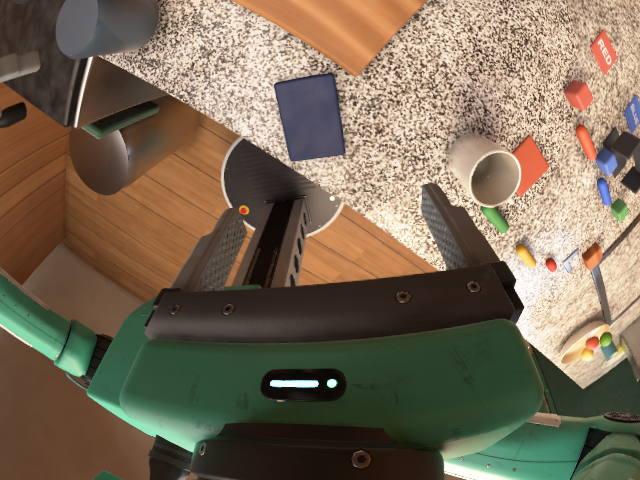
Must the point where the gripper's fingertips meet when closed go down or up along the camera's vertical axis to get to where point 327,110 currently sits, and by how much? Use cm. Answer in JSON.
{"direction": "up", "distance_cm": 16.9}

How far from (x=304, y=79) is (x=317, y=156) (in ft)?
0.40

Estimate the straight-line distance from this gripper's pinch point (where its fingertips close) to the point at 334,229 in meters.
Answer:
1.46

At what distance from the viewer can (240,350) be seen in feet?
0.21

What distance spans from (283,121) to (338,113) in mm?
82

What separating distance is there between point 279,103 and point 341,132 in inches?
4.02

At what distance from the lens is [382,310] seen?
6.8cm

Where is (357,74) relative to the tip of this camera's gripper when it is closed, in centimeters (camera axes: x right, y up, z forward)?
(4.6, 21.1, 16.9)

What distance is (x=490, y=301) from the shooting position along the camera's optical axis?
0.205 ft

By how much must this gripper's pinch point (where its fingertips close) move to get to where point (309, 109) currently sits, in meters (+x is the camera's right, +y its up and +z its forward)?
(-0.021, 0.171, 0.207)

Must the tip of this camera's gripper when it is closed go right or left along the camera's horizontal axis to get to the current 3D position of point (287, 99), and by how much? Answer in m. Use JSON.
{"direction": "left", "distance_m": 0.053}

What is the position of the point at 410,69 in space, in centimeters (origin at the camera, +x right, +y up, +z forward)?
(13.1, 24.8, 33.3)

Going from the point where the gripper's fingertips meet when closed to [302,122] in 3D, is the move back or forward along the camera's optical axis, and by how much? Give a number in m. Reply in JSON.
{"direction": "forward", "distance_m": 0.219}

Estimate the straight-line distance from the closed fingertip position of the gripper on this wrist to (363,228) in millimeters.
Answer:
1466

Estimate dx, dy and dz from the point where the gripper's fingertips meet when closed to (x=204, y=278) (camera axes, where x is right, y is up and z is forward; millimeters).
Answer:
(-59, -36, -46)

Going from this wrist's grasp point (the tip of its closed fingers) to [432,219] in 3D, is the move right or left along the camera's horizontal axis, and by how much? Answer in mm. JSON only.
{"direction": "right", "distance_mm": 54}

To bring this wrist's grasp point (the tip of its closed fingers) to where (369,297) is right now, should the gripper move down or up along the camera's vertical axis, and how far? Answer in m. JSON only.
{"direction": "down", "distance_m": 0.034}

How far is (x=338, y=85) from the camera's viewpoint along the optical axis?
357 millimetres

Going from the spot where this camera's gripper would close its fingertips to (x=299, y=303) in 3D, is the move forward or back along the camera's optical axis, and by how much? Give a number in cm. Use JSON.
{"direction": "back", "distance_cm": 8.8}

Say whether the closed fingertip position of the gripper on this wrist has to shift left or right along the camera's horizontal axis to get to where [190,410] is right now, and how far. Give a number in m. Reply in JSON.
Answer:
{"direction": "left", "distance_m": 0.036}
